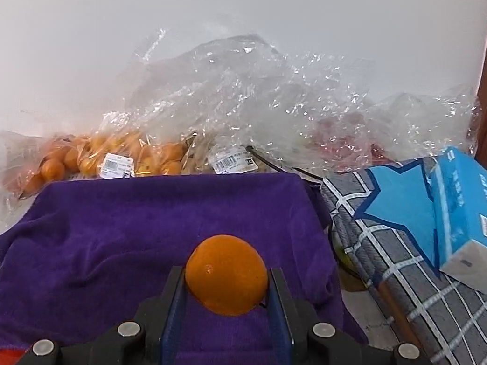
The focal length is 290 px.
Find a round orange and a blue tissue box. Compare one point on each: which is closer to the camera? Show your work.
Round orange: at (224, 272), depth ≈ 10.5 cm
Blue tissue box: at (473, 231), depth ≈ 18.5 cm
Compare the depths: 10.5 < 18.5
Answer: round orange
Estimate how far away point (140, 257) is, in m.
0.282
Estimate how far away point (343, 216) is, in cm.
26.4
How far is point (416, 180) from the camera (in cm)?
29.9
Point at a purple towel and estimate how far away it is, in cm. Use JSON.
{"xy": [92, 248], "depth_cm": 29.5}
